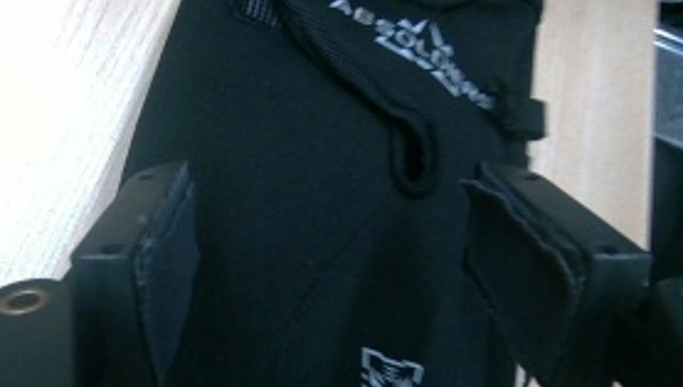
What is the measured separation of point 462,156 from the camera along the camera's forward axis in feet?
0.419

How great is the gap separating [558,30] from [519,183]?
119 millimetres

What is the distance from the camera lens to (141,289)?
70mm

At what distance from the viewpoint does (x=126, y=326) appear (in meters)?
0.071

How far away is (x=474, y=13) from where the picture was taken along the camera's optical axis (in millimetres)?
153

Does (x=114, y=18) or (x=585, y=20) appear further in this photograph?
(x=585, y=20)

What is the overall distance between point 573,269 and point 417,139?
0.053 metres

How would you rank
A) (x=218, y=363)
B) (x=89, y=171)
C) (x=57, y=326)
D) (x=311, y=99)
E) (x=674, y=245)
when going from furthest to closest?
(x=674, y=245) → (x=89, y=171) → (x=311, y=99) → (x=218, y=363) → (x=57, y=326)

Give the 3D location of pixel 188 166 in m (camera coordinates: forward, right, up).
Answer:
(0.104, -0.030, 0.005)

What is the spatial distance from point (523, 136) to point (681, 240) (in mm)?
134

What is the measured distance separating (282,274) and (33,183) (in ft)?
0.249

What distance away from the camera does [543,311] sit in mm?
81

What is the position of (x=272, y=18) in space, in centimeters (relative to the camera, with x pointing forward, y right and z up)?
(11.8, -1.5, 3.8)

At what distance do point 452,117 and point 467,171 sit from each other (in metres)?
0.014

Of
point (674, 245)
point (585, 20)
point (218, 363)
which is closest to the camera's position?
point (218, 363)

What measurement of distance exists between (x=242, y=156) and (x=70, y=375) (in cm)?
6.1

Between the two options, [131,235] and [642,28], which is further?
[642,28]

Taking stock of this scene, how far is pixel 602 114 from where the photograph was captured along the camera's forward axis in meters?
0.183

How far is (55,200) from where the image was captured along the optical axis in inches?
5.15

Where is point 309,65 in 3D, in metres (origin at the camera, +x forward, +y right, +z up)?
(0.117, -0.007, 0.028)

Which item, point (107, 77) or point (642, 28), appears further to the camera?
point (642, 28)

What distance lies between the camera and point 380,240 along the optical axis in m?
0.109

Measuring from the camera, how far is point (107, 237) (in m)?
0.073
